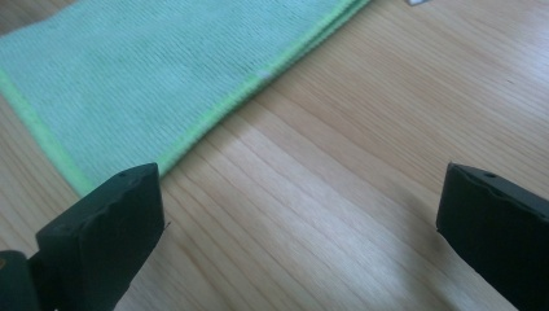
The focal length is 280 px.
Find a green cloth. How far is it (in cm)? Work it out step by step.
Pixel: (128, 73)
Edges: (19, 114), (332, 31)
Size in the image = √((332 − 19)² + (114 − 31)²) = 324 px
True size ≈ 15.1 cm
Distance from the camera = focal length × true size / size in the image = 280 × 15.1 / 324 = 13.0 cm
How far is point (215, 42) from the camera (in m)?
0.132
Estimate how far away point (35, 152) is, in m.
0.124
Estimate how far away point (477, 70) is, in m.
0.132
